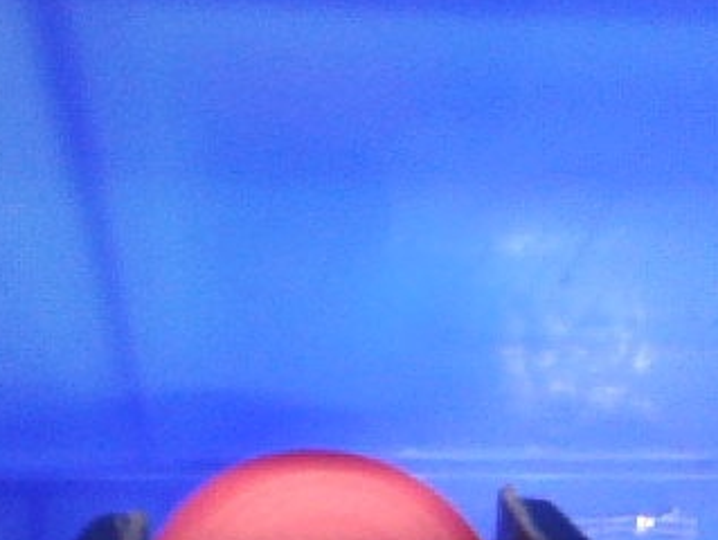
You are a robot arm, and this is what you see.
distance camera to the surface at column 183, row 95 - 4 inches
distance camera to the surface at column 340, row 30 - 4 inches
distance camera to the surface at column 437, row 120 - 4 inches
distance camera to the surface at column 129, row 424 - 7 inches
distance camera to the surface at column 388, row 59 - 4 inches
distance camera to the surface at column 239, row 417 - 7 inches
